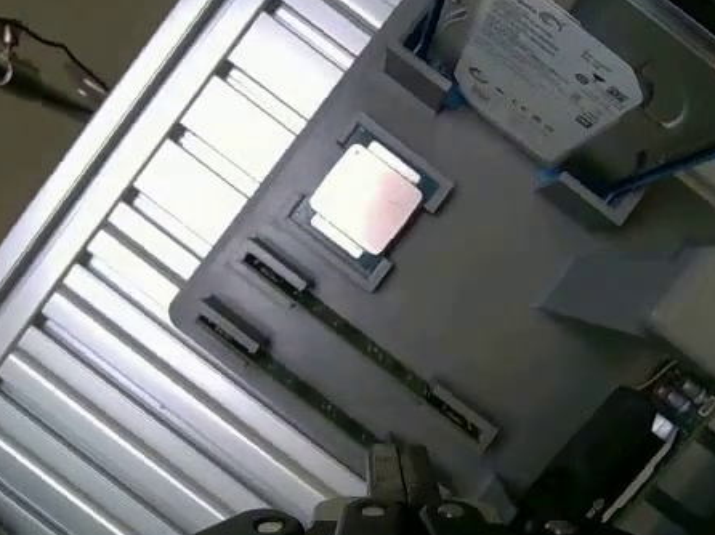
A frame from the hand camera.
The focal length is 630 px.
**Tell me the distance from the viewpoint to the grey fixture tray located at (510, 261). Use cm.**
30.7 centimeters

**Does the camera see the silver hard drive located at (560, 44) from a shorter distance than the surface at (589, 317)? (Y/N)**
Y

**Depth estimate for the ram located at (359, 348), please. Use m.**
0.308 meters

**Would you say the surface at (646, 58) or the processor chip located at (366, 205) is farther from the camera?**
the processor chip located at (366, 205)

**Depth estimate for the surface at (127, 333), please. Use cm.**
32.2 centimeters

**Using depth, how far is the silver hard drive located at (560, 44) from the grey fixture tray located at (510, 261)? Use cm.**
12.6 centimeters

